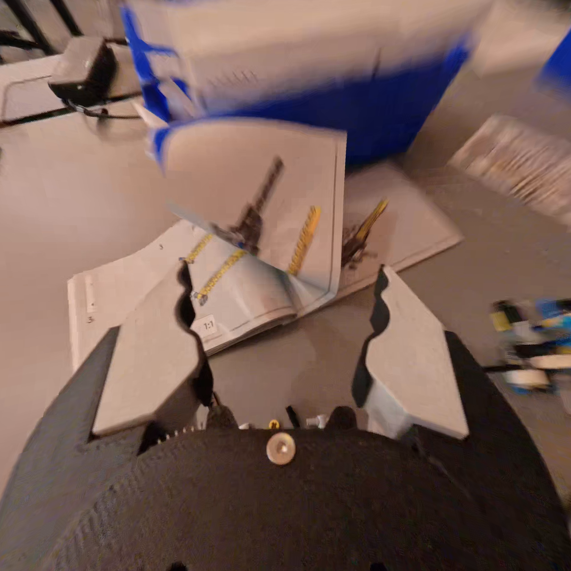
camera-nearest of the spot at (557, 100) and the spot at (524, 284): the spot at (524, 284)
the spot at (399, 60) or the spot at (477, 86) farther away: the spot at (477, 86)
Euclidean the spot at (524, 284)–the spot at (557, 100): 0.318 metres
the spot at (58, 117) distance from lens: 0.342 metres
